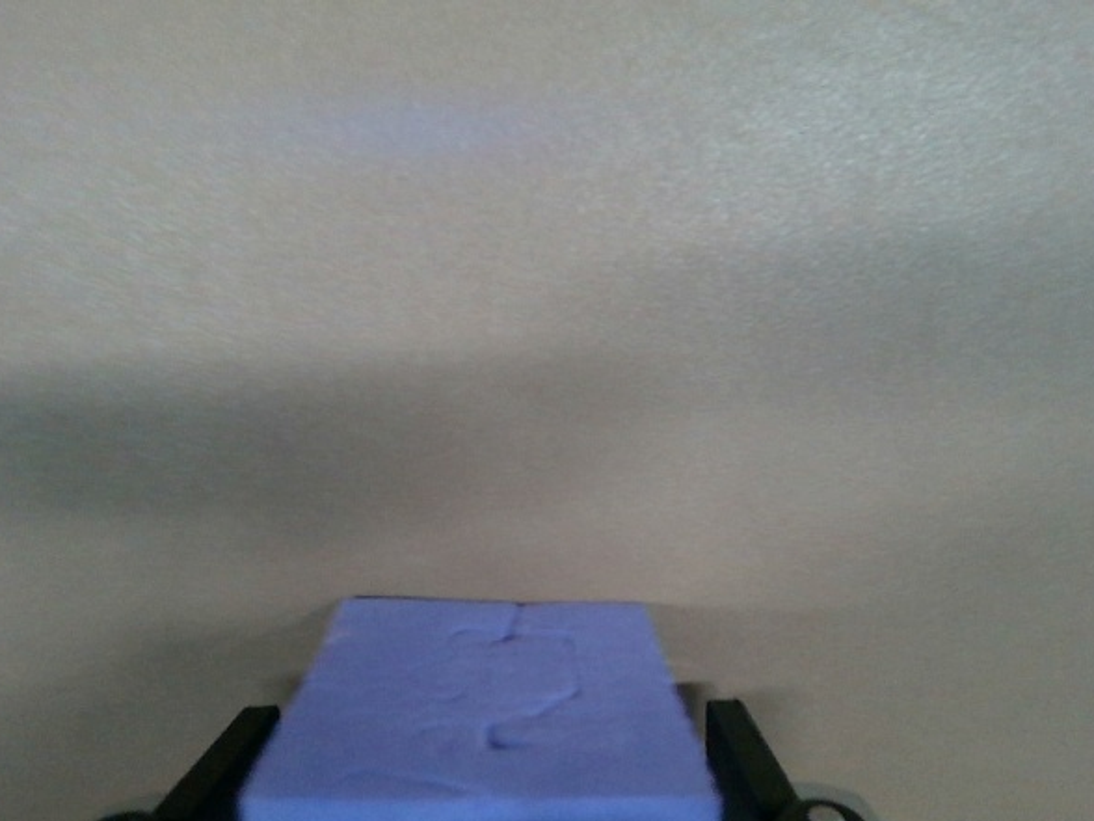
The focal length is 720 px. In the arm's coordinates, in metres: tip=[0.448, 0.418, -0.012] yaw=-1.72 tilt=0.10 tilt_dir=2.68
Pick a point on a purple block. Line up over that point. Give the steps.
Purple block: at (486, 736)
Spot straight below the gripper: (498, 711)
Gap right in the image ≈ 0.003 m
Gap up in the image ≈ 0.027 m, after correcting for the viewing angle (in raw pixels, the point is below the landing spot)
Image right, in the arm's axes = (cos(yaw), sin(yaw)) = (cos(-1.72), sin(-1.72)) = (-0.149, -0.989)
Image up, in the arm's axes = (-sin(yaw), cos(yaw)) = (0.989, -0.149)
Move = gap right × image right + gap up × image up = 0.003 × (-0.149, -0.989) + 0.027 × (0.989, -0.149) = (0.026, -0.007) m
New position = tip + move = (0.448, 0.418) + (0.026, -0.007) = (0.474, 0.411) m
Distance to move = √(0.026² + (-0.007)²) = 0.027 m
Lined up before the move (within 0.02 m)? 0.027 ≥ 0.02, so no
